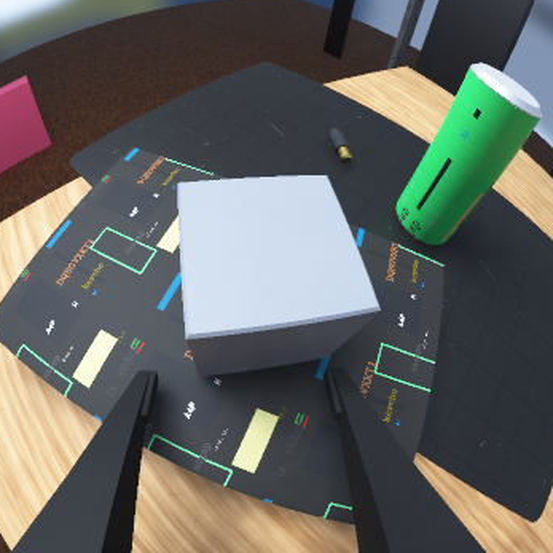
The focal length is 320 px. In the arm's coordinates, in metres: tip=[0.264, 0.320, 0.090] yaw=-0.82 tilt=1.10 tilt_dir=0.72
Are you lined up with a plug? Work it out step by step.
Plug: at (340, 145)
Spot straight below the gripper: (239, 381)
Gap right in the image ≈ 0.092 m
Gap up in the image ≈ 0.193 m
Image right, in the arm's axes = (cos(yaw), sin(yaw)) = (cos(-0.82), sin(-0.82)) = (0.682, -0.731)
Image up, in the arm's axes = (-sin(yaw), cos(yaw)) = (0.731, 0.682)
Move = gap right * image right + gap up * image up = 0.092 * (0.682, -0.731) + 0.193 * (0.731, 0.682) = (0.204, 0.064) m
Target = tip + move = (0.264, 0.320) + (0.204, 0.064) = (0.468, 0.384) m
Length of the move = sqrt(0.204^2 + 0.064^2) = 0.214 m
Lined up (within 0.02 m)? 0.214 >= 0.02, so no
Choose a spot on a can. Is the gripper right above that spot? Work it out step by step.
Can: at (467, 153)
Spot straight below the gripper: (239, 381)
Gap right in the image ≈ 0.134 m
Gap up in the image ≈ 0.104 m
Image right, in the arm's axes = (cos(yaw), sin(yaw)) = (cos(-0.82), sin(-0.82)) = (0.682, -0.731)
Image up, in the arm's axes = (-sin(yaw), cos(yaw)) = (0.731, 0.682)
Move = gap right * image right + gap up * image up = 0.134 * (0.682, -0.731) + 0.104 * (0.731, 0.682) = (0.167, -0.027) m
Target = tip + move = (0.264, 0.320) + (0.167, -0.027) = (0.431, 0.293) m
Length of the move = sqrt(0.167^2 + (-0.027)^2) = 0.169 m
Lined up (within 0.02 m)? 0.169 >= 0.02, so no
